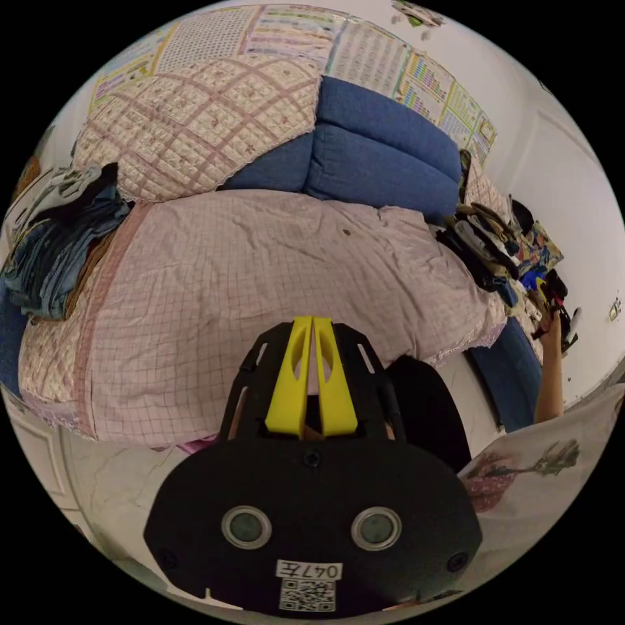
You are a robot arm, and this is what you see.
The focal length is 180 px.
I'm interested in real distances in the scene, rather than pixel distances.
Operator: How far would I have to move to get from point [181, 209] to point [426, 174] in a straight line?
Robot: 288.9 cm
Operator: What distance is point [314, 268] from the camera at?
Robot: 107.3 cm
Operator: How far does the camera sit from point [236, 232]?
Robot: 110.7 cm
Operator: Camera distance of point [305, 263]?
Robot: 107.5 cm
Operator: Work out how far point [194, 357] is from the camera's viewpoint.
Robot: 63.5 cm
